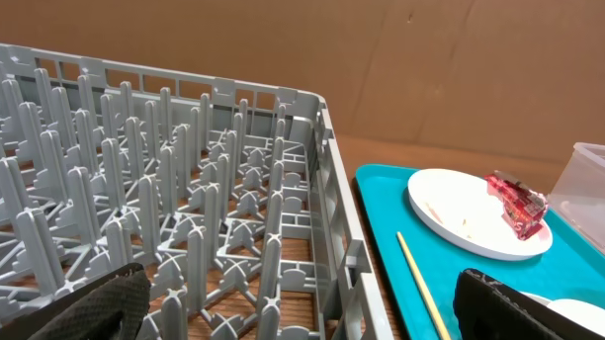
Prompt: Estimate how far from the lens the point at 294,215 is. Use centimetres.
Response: It's about 36.4 cm away.

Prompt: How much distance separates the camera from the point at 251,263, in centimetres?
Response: 30.0 cm.

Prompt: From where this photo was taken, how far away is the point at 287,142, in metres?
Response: It's roughly 0.490 m from the lens.

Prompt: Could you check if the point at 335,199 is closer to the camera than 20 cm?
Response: No.

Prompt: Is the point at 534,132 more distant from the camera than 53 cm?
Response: Yes.

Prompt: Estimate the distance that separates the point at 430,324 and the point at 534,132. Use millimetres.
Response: roughly 580 mm

